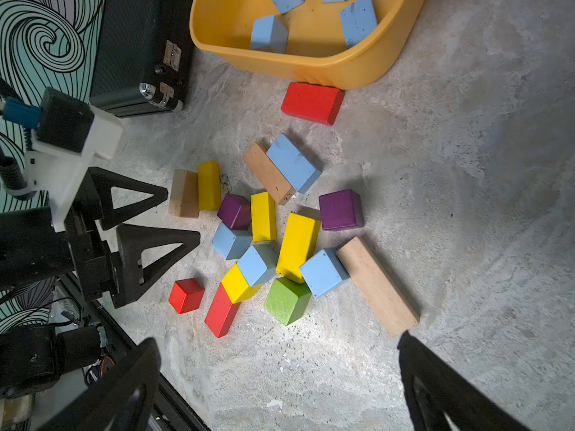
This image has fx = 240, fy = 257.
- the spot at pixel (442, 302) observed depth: 7.6 inches
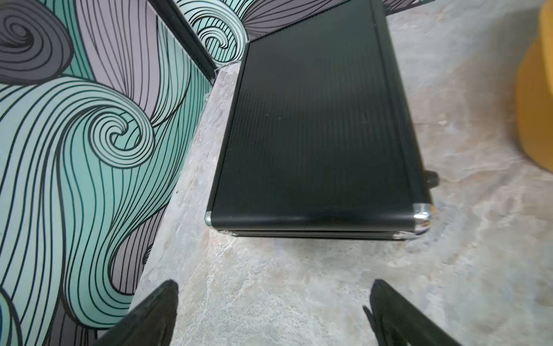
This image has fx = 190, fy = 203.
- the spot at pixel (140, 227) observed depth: 13.8 inches
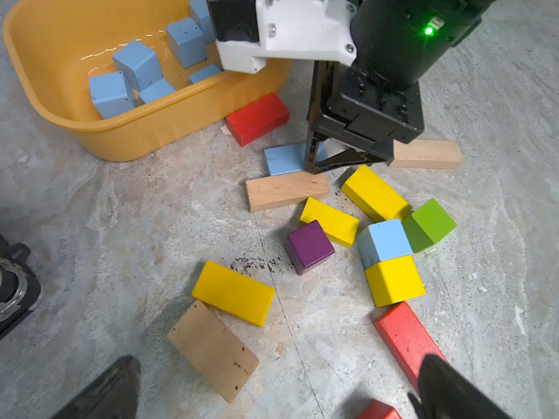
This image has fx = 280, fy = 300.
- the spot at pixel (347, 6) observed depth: 7.2 inches
